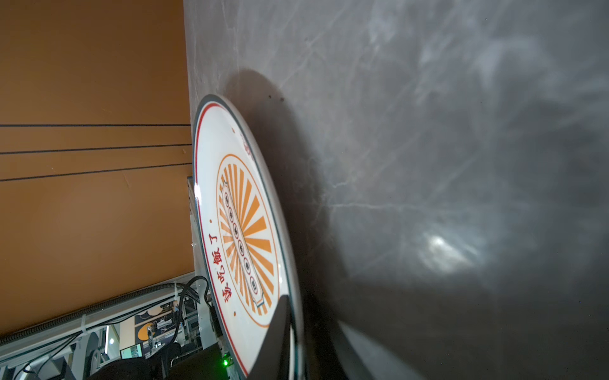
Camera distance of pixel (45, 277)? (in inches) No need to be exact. 15 in
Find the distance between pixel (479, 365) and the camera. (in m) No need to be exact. 0.04 m
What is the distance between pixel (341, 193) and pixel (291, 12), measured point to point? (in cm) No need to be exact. 7 cm
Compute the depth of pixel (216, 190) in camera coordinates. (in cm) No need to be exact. 18 cm
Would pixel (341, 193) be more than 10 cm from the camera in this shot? no
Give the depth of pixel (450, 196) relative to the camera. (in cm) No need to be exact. 4 cm
